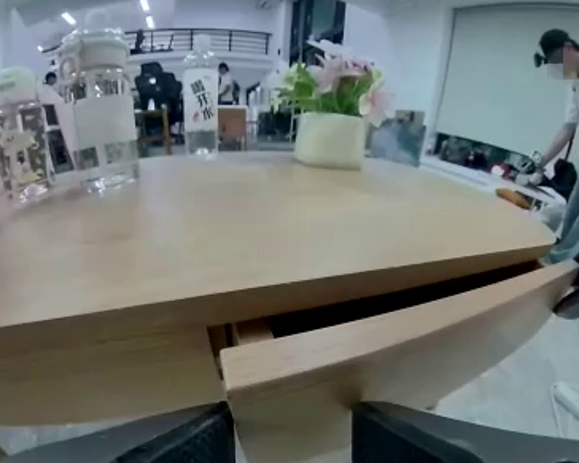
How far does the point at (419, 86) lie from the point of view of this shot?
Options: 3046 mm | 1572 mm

3046 mm

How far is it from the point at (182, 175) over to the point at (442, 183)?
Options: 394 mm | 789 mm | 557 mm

394 mm

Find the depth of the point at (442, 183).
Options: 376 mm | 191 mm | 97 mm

376 mm

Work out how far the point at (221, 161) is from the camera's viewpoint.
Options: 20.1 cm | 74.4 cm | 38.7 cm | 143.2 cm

38.7 cm

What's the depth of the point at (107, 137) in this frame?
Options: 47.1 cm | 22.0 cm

22.0 cm

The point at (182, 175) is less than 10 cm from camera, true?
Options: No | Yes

No

